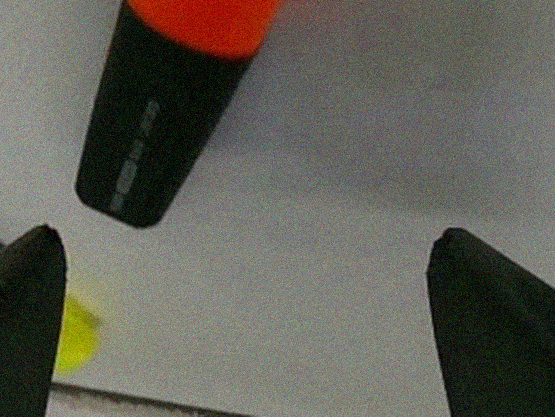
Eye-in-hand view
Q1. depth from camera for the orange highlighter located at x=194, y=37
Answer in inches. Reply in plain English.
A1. The z-distance from the camera to the orange highlighter located at x=194, y=37 is 5.8 inches.

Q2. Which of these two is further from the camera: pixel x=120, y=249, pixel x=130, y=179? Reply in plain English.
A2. Between pixel x=130, y=179 and pixel x=120, y=249, the one that lies farther from the camera is pixel x=120, y=249.

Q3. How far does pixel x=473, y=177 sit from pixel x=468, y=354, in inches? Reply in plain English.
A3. A straight line from pixel x=468, y=354 to pixel x=473, y=177 would be 2.4 inches long.

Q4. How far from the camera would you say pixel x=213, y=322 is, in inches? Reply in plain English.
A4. Looking through the camera, pixel x=213, y=322 is about 10.1 inches away.

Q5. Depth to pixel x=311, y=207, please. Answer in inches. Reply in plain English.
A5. The distance from the camera to pixel x=311, y=207 comes out to 7.9 inches.

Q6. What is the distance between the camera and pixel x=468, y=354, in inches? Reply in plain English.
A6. Pixel x=468, y=354 sits 5.0 inches from the camera.

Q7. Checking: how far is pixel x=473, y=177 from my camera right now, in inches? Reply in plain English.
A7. From the viewpoint of this photo, pixel x=473, y=177 is 7.1 inches away.

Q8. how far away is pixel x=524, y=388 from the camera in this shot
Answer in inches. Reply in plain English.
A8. From the lens, pixel x=524, y=388 is about 4.0 inches away.

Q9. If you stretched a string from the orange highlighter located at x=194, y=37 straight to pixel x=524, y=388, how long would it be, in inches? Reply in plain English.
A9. The estimated distance from pixel x=524, y=388 to the orange highlighter located at x=194, y=37 is 3.2 inches.

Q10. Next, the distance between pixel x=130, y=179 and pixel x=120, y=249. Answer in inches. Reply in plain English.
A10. A straight line from pixel x=130, y=179 to pixel x=120, y=249 would be 2.1 inches long.

